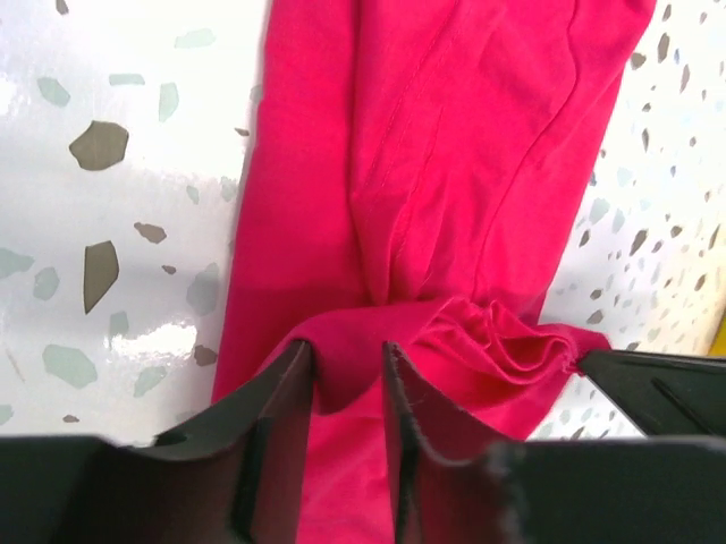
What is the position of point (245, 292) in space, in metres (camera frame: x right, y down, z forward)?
(-0.051, 0.007, 0.181)

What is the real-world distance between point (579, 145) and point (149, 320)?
235 mm

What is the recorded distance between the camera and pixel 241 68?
166 mm

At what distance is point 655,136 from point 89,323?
37.4 centimetres

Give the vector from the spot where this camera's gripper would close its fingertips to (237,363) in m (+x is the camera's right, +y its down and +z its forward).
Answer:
(-0.048, 0.013, 0.038)

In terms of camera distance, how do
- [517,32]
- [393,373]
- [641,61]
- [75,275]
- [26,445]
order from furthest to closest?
[641,61]
[517,32]
[75,275]
[393,373]
[26,445]

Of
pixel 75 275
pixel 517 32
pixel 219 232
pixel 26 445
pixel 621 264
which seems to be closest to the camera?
pixel 26 445

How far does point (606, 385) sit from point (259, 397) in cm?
21.1

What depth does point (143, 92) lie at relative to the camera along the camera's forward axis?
0.151m

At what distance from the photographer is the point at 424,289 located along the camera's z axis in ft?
0.676

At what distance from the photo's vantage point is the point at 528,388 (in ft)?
0.743

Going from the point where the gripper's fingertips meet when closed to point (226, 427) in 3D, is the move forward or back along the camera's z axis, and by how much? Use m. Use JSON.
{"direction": "back", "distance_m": 0.071}

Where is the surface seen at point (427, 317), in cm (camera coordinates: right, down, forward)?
(2.1, 1.6, 16.6)

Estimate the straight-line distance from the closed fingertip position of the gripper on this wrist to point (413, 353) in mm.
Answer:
53

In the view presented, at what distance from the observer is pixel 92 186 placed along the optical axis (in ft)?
0.493

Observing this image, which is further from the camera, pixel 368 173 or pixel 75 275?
pixel 368 173

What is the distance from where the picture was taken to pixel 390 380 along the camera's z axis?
106 mm

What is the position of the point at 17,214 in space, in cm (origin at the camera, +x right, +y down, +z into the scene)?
(-11.4, -2.0, 14.2)

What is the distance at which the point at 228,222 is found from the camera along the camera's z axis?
17.8cm

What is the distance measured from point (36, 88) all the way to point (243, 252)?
8.3 centimetres

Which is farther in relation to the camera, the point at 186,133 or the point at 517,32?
the point at 517,32

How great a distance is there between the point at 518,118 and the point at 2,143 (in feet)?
0.692

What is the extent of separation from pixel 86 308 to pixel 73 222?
0.031 metres

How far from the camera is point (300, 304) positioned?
0.193 m

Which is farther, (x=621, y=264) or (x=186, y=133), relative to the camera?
(x=621, y=264)

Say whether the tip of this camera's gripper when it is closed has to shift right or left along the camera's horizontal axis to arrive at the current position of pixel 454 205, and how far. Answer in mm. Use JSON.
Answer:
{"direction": "right", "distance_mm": 49}

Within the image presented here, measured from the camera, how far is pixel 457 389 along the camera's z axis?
0.217m
